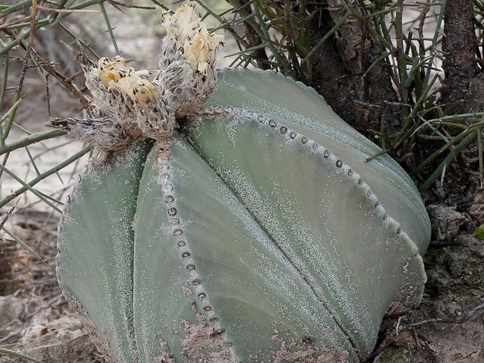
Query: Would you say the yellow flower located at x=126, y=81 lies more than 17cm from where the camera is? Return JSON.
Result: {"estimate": true}
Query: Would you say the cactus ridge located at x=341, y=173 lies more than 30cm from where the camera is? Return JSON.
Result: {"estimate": true}
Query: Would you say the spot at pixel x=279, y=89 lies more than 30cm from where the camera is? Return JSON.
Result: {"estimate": true}
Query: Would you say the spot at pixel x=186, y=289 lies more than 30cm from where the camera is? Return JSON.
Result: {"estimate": true}
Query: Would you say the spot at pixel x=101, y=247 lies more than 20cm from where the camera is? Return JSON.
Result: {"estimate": true}
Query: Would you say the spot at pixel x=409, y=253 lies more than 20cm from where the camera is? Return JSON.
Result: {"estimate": true}
